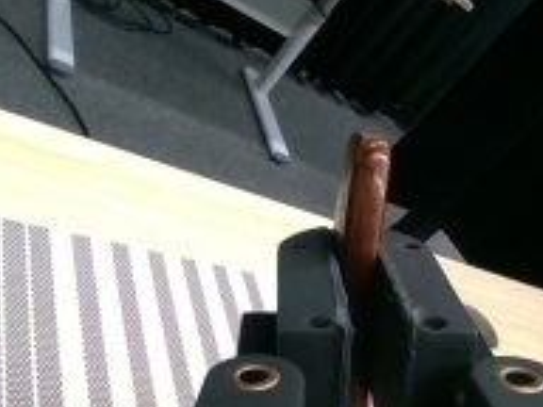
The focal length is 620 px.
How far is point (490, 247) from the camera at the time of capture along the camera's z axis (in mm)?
1842

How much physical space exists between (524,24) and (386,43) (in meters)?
1.162

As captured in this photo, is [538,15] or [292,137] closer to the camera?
[538,15]

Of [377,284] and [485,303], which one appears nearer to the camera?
[377,284]

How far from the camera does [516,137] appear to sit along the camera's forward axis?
169.2 cm

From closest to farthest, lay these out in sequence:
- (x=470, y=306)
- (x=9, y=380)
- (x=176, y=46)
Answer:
(x=9, y=380) < (x=470, y=306) < (x=176, y=46)

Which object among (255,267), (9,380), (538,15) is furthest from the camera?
(538,15)

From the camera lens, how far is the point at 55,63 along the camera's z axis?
1657mm

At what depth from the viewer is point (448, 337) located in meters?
0.075

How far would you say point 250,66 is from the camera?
2497 millimetres

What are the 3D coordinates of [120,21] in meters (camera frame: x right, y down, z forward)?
(-0.500, -0.603, 2.094)

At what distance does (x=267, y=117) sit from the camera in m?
2.198

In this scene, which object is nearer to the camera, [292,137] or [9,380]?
[9,380]

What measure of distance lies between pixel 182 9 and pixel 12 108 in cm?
114.5

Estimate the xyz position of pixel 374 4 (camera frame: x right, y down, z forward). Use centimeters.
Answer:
(42.7, -81.7, 255.8)

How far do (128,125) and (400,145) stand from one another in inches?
30.41

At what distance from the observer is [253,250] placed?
42.7 cm

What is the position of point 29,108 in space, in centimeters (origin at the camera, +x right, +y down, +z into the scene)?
(-57.9, -22.6, 151.0)

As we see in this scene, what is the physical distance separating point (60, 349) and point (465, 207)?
1813 mm

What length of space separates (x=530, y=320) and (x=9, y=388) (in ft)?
1.815

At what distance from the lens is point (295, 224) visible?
486 millimetres

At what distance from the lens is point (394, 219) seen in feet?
6.291

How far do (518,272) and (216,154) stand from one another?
37.64 inches
